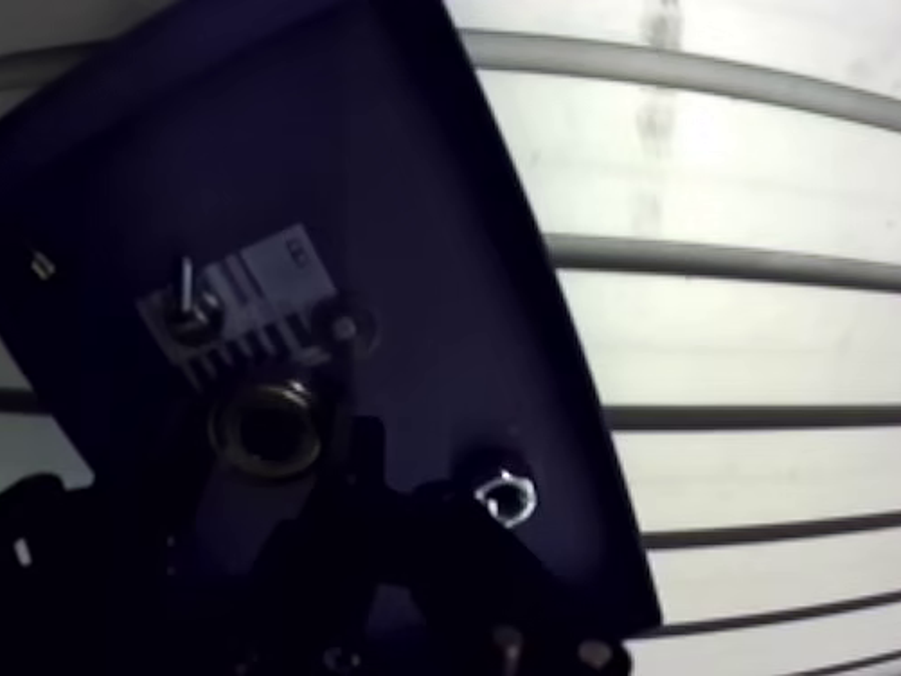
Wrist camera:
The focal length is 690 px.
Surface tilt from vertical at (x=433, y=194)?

89°

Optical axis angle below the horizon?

64°

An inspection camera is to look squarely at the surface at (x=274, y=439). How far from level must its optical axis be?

69°

